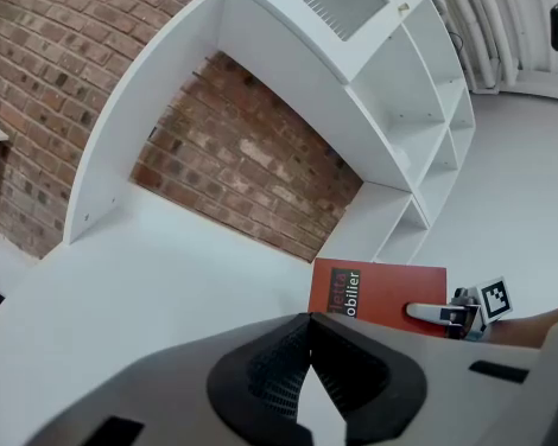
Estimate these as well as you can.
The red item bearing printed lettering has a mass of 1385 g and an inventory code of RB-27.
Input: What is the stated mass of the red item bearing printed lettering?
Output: 1385 g
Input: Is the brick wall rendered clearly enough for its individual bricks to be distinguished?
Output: Yes, the individual bricks can be clearly distinguished.
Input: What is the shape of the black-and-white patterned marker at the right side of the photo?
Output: Square
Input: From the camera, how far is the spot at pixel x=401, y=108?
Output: About 54.1 cm.
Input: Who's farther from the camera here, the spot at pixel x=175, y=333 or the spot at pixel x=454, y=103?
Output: The spot at pixel x=454, y=103.
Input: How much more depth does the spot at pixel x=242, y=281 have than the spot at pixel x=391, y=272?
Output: About 25.9 cm.
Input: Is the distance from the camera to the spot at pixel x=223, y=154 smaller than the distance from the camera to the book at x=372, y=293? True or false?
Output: False.
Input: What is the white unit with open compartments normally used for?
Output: Storing or displaying items
